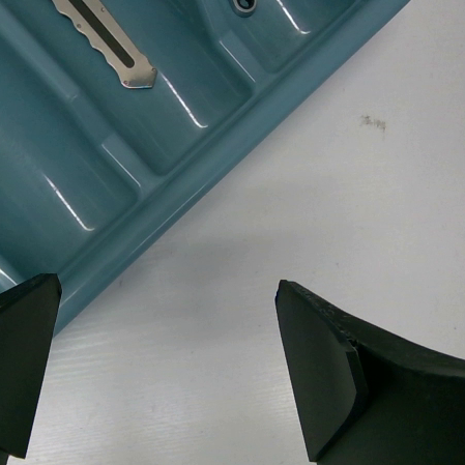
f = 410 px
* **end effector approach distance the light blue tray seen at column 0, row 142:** 17.9 cm
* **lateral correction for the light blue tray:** left
